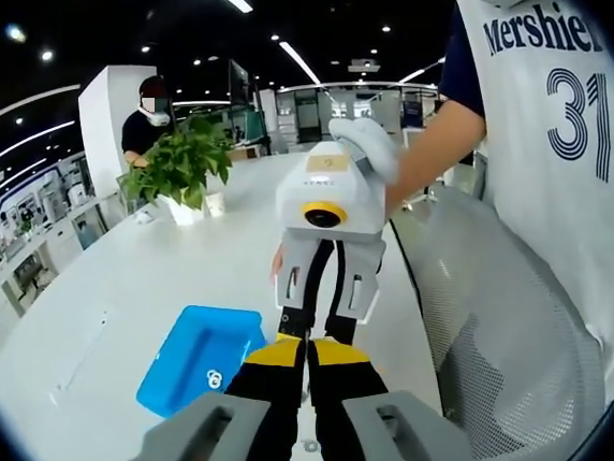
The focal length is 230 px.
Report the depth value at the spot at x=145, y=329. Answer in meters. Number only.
0.298
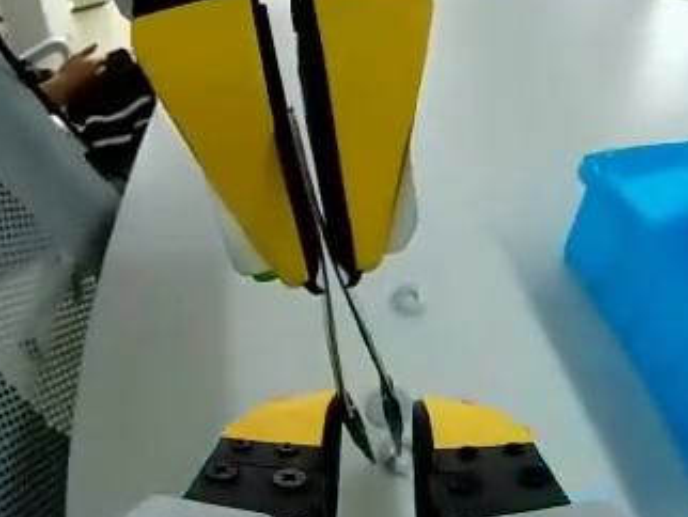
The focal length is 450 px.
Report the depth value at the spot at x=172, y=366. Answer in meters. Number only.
0.166
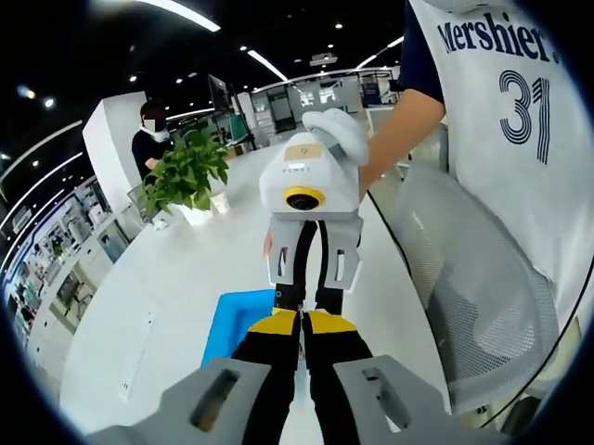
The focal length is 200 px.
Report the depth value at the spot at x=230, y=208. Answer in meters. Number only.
0.746
